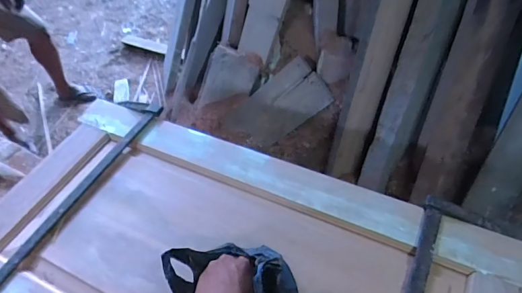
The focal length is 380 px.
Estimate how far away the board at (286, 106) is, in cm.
136.5
